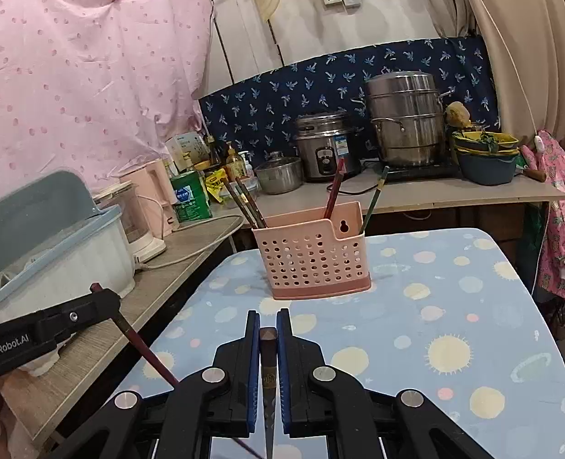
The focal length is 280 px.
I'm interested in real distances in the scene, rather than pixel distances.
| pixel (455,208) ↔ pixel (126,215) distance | 101 cm |
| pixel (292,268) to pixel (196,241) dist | 36 cm |
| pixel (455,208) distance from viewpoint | 77 cm |
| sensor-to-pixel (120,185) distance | 68 cm |
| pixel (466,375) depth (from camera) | 26 cm |
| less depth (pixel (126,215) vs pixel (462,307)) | pixel (462,307) |
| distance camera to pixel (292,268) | 50 cm |
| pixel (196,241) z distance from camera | 75 cm |
